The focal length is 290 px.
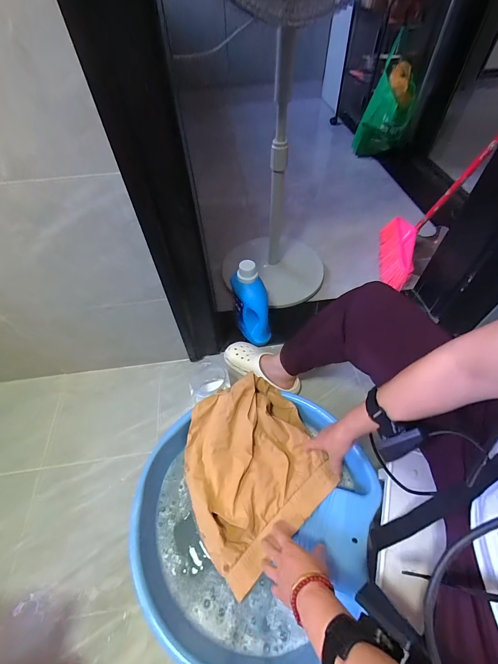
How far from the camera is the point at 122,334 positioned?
2.643 feet

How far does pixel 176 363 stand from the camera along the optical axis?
3.069 ft

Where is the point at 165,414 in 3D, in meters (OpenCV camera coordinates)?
(-0.234, 0.233, 0.817)

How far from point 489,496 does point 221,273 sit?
1.010 meters

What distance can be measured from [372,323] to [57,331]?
76.6 centimetres

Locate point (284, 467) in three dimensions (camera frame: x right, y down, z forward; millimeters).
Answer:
(73, 281, 602)

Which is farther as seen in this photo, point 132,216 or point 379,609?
point 132,216

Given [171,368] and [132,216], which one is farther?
[171,368]

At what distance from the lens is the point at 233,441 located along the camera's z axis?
0.617 meters

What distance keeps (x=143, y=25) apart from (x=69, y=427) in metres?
0.898

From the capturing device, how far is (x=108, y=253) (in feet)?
1.932

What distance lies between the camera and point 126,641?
56.8cm

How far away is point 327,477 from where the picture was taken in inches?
22.92

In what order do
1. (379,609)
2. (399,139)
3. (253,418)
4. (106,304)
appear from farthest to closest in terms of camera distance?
(399,139)
(106,304)
(253,418)
(379,609)

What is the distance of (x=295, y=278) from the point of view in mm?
1177

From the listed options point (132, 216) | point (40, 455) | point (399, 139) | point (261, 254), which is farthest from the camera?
point (399, 139)

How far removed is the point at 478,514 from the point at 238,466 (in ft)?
1.317

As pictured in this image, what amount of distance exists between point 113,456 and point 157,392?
19.6cm

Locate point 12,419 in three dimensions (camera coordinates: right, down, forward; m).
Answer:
(-0.674, 0.249, 0.829)

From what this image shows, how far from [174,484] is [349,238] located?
4.015 feet

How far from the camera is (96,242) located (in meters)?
0.567

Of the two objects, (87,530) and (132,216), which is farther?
(87,530)

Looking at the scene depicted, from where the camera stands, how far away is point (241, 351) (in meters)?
0.877
